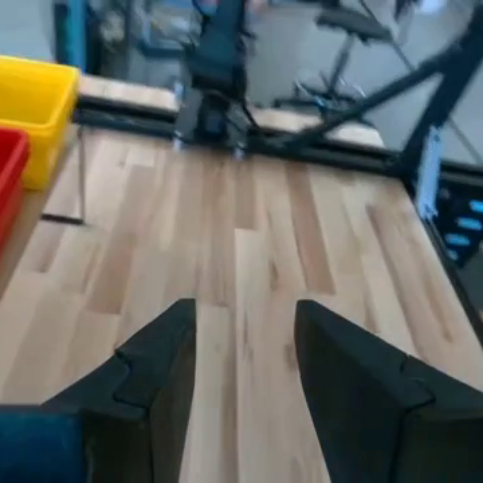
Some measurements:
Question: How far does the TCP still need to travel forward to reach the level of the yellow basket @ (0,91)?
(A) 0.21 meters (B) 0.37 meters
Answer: B

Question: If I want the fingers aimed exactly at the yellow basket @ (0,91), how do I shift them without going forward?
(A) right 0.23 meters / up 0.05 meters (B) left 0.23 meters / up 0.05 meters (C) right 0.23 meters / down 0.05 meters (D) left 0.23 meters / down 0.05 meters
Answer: B

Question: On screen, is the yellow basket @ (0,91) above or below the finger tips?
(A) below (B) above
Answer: B

